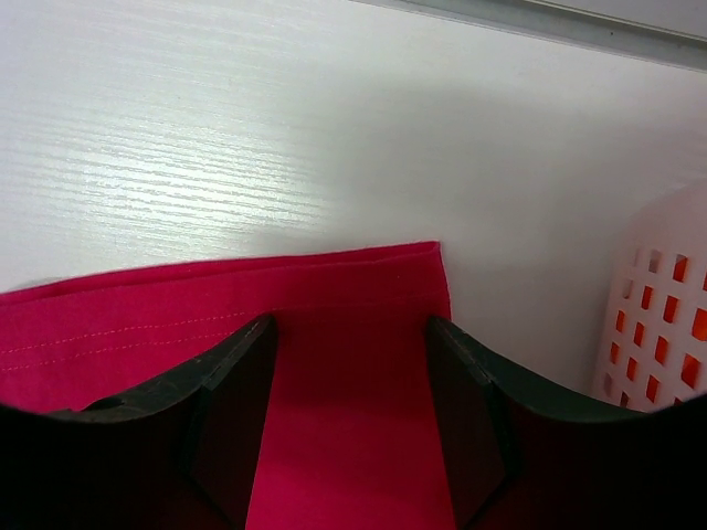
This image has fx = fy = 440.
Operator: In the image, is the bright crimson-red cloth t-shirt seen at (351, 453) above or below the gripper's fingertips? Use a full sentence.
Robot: The bright crimson-red cloth t-shirt seen at (351, 453) appears below the gripper's fingertips in the image.
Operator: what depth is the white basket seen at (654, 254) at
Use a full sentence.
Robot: The white basket seen at (654, 254) is at a depth of 126 mm.
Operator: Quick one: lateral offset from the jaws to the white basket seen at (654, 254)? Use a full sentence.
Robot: Taken left-right from the claw, the white basket seen at (654, 254) is located 89 mm to the right.
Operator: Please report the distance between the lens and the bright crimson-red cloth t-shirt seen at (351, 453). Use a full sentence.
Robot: Looking through the camera, the bright crimson-red cloth t-shirt seen at (351, 453) is about 157 mm away.
